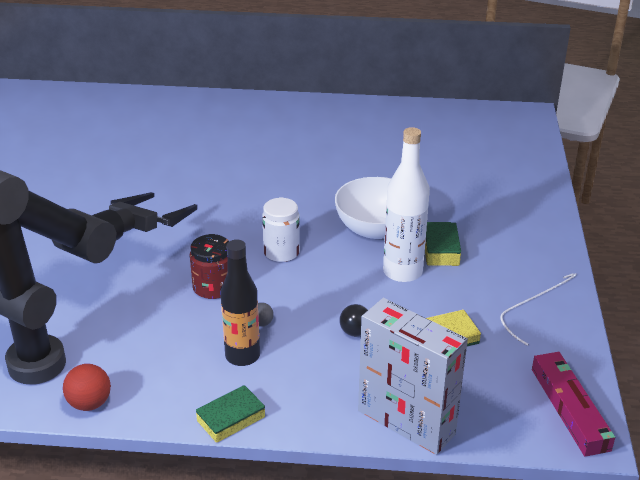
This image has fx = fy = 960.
Need depth of the ball at (352, 319) from the camera. Round it. 164 cm
What's the camera's distance to the point at (205, 281)? Round it. 173 cm
Find the depth of the jar at (281, 229). Round it. 180 cm
how far away is the sponge at (442, 244) from the camera in this shot
Round it. 184 cm
Find the depth of the point at (434, 129). Round it. 227 cm
Where along the depth axis is the point at (473, 341), counting from the camera? Round it. 165 cm
I'm wondering how far the jar at (281, 229) is from the sponge at (442, 244). Round it. 31 cm
How far is the point at (66, 430) away from the ball at (352, 319)? Round it. 50 cm
